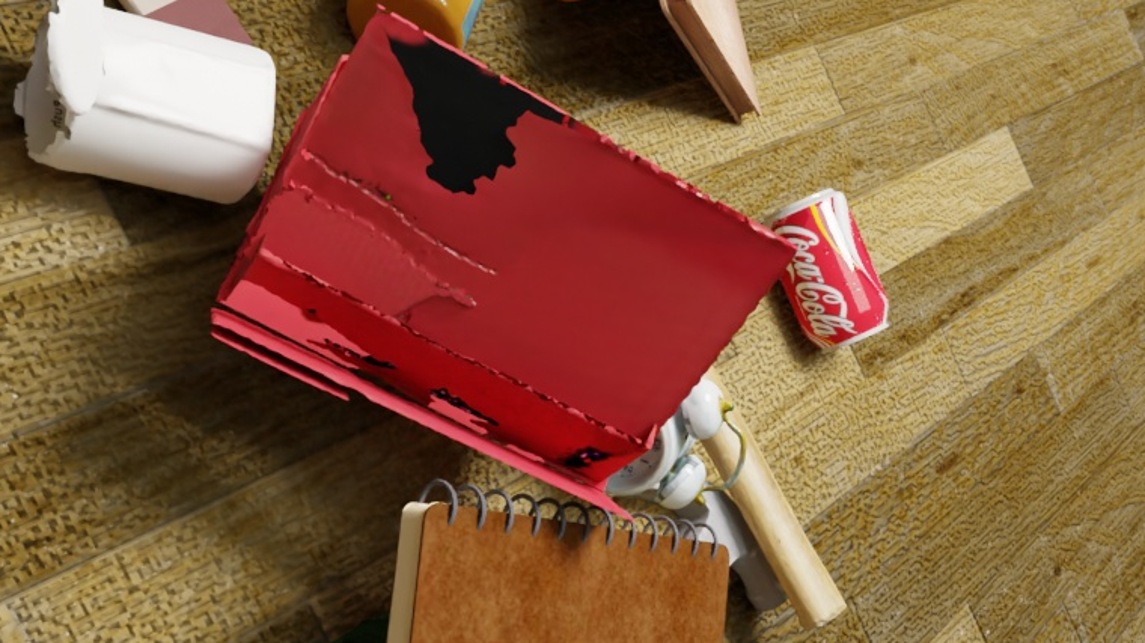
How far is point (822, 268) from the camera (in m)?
0.945
